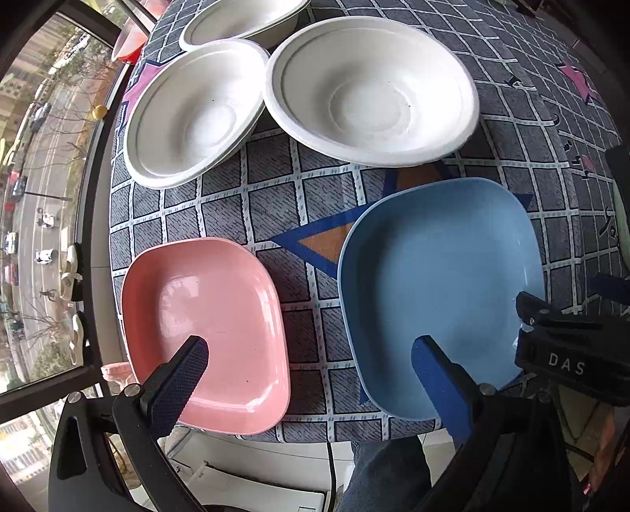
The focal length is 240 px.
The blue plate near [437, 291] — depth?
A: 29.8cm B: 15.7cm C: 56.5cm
B
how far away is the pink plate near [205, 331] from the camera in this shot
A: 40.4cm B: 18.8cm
B
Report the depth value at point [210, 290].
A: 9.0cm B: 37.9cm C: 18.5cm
C
